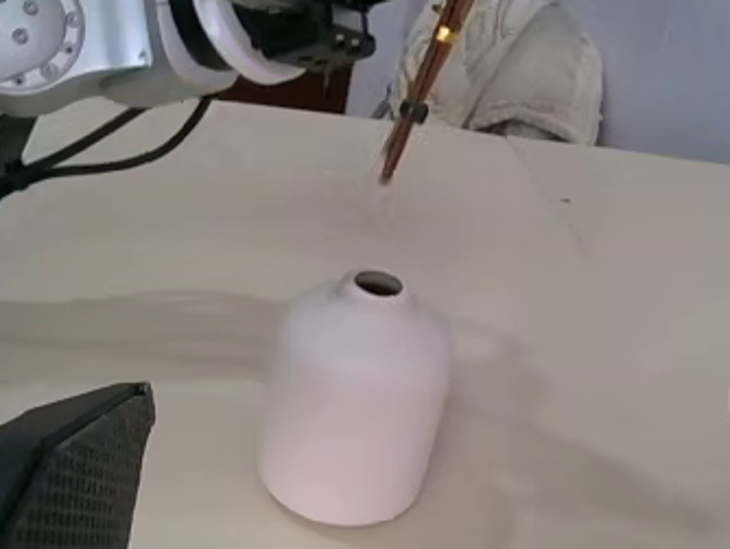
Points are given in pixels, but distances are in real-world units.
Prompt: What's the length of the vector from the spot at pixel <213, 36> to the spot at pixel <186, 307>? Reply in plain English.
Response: Around 167 millimeters, point to point.

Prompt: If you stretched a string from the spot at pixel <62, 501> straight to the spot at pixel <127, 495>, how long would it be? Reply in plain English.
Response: About 17 millimeters apart.

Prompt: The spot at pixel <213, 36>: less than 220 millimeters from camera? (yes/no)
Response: no

